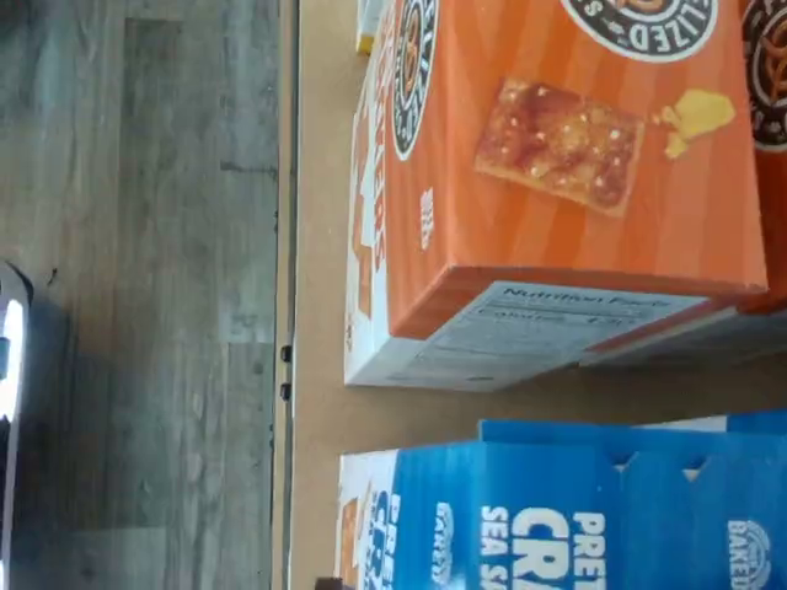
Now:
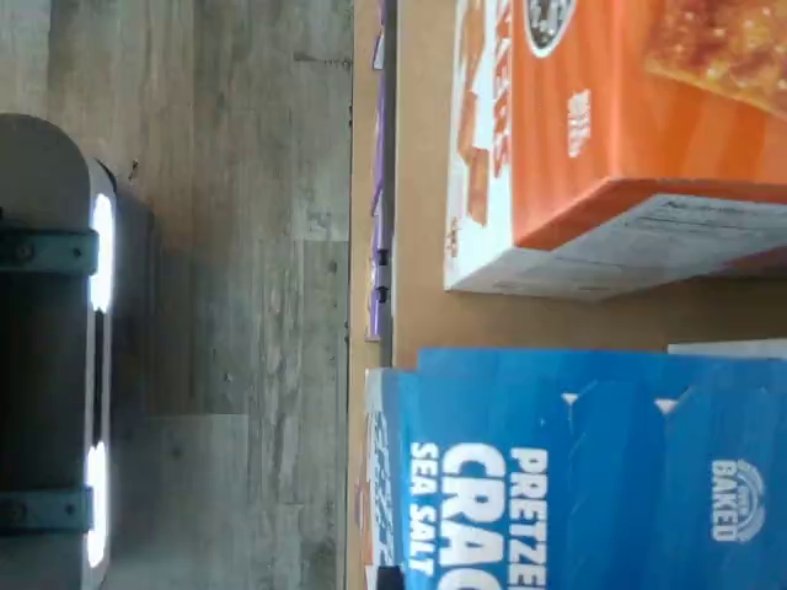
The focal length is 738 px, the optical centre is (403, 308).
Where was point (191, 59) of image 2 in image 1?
[116, 168]
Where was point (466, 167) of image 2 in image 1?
[357, 264]
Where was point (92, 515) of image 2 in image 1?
out of view
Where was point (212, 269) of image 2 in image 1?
[131, 375]
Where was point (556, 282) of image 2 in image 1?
[446, 373]
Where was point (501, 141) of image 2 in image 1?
[379, 238]
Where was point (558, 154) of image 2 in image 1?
[415, 247]
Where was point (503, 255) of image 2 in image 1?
[384, 345]
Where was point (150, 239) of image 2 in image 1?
[67, 345]
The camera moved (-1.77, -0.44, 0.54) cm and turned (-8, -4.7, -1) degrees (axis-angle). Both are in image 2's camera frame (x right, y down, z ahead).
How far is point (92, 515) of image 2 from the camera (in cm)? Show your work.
In image 1: out of view, so can't triangulate
Estimated depth ≈ 67.3 cm
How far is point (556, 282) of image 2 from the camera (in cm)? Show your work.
In image 1: (446, 373)
Lens distortion: small
Without the rotation = (446, 373) rotated by (8, 4.7, 1) degrees = (507, 271)
Disparity in x = 507 - 556 = -49 px
Pixels from centre = 507 - 403 = 104 px
Depth = (focal length · move right - pixels from centre · move ahead) / disparity = (738 · (-1.77) - 104 · 0.54) / (-49) = (-1306.26 - 56.16) / (-49) = -1362.42 / (-49) = 27.8 cm
